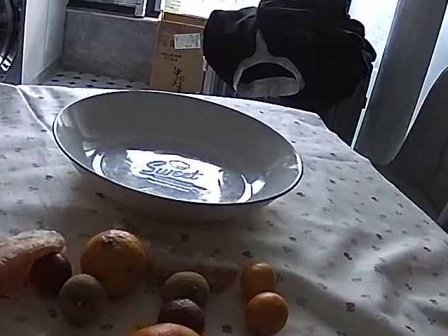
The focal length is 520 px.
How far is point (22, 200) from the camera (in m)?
0.376
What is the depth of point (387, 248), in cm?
39.8
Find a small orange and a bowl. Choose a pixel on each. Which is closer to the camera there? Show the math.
Small orange: at (266, 313), depth ≈ 29.2 cm
Bowl: at (165, 154), depth ≈ 46.1 cm
Compare the depths: 29.2 < 46.1
Answer: small orange
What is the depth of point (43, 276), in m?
0.293
